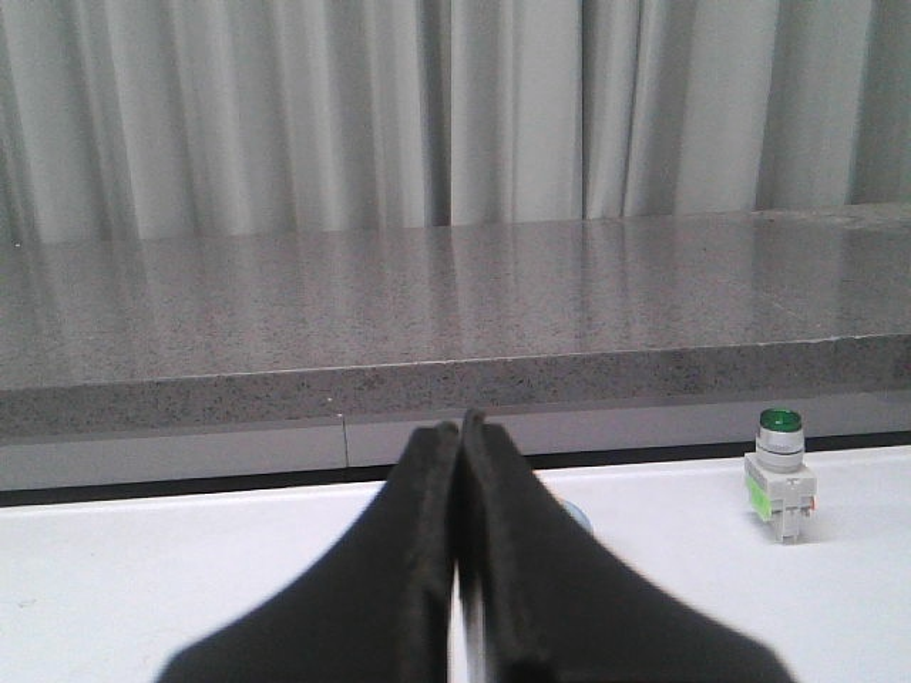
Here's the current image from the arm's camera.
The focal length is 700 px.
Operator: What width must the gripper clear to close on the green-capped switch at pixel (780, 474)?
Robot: approx. 0.040 m
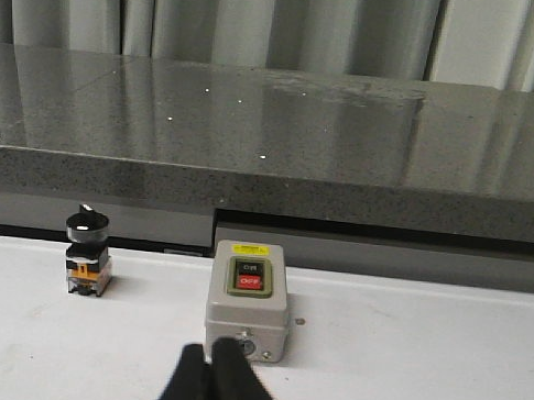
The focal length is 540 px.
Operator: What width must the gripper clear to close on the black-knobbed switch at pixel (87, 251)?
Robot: approx. 0.034 m
